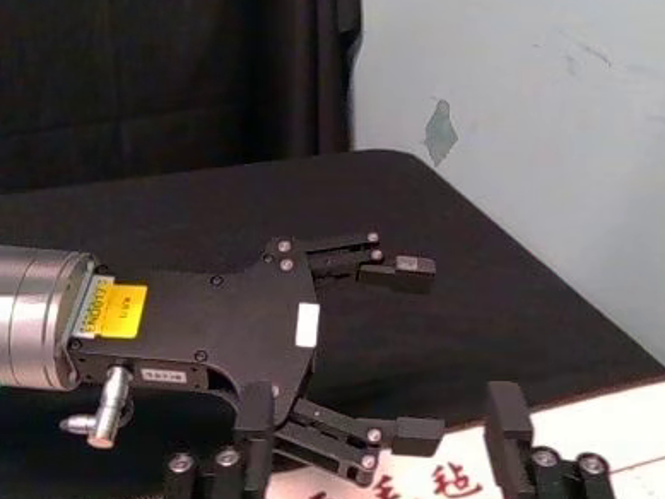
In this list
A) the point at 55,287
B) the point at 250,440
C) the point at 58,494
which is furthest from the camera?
the point at 58,494

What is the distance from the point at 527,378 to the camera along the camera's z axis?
437 millimetres

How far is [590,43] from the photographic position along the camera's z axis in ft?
1.535

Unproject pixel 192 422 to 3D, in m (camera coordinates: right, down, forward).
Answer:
(-0.082, 0.102, 0.409)

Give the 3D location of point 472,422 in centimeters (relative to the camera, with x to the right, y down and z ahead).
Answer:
(8.3, 10.2, 40.5)

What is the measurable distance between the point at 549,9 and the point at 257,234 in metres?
0.305

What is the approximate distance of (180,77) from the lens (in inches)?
34.53

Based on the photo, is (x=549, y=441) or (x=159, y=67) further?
(x=159, y=67)

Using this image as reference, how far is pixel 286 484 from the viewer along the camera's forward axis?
14.63 inches

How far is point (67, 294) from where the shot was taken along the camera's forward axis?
27.3cm

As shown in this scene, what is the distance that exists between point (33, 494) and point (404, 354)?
232 millimetres

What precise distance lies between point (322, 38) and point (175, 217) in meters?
0.340

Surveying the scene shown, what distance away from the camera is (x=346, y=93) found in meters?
0.914

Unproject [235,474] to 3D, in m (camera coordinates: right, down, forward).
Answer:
(-0.019, 0.045, 0.139)

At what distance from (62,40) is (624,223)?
2.172 feet

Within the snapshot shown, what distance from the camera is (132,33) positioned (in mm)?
826

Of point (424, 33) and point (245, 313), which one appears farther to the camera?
point (424, 33)

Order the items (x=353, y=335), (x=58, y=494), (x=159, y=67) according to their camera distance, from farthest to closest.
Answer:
(x=159, y=67) → (x=353, y=335) → (x=58, y=494)

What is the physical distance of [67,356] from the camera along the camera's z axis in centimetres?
27.6

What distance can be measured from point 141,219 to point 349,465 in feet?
1.396

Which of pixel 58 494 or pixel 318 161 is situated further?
pixel 318 161

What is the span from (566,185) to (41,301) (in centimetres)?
39.7

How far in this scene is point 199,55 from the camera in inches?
34.48
